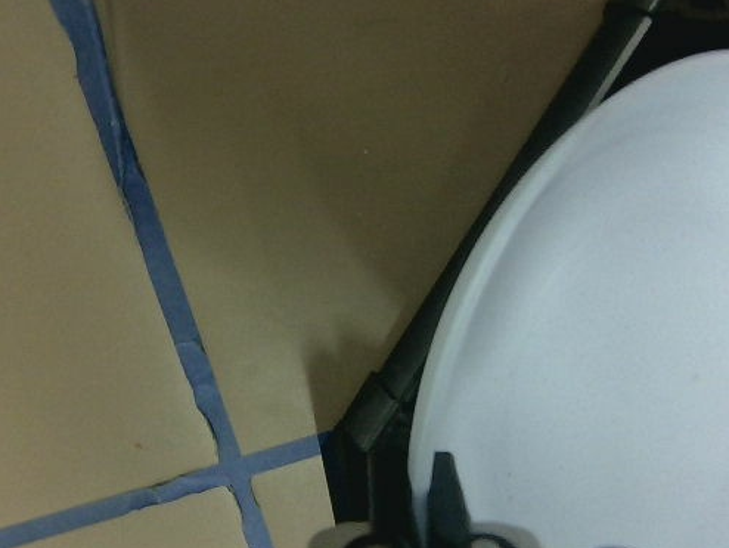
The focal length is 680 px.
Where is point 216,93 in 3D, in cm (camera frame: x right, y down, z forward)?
(-4.9, -6.0, 22.5)

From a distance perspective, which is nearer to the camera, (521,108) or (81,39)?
(81,39)

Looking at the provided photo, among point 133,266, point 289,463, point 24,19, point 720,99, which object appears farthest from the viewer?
point 289,463

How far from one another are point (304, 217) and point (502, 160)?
0.249 ft

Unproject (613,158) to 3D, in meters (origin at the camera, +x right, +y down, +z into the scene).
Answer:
(0.061, -0.028, 0.168)

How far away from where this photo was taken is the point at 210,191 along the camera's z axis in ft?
0.77

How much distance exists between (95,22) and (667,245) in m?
0.18

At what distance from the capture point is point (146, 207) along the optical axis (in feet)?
0.76

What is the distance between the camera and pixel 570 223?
169 millimetres

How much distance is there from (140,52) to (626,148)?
150 mm

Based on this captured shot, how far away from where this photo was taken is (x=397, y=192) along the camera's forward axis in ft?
0.81

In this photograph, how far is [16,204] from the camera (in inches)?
8.81

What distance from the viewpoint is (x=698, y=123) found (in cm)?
17.3

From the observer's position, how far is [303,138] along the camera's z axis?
23.5 centimetres

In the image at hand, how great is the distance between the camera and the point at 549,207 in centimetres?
16.3

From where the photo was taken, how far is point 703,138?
17.5cm

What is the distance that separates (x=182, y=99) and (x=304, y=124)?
0.135 feet

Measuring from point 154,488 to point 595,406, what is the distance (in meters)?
0.17

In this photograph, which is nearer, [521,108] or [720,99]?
[720,99]

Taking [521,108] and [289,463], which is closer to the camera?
[521,108]

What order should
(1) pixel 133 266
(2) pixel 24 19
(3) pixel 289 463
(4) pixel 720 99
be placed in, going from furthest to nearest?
(3) pixel 289 463
(1) pixel 133 266
(2) pixel 24 19
(4) pixel 720 99

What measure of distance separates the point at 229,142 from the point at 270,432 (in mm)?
113

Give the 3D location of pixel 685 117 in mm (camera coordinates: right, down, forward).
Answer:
(81, -39, 172)
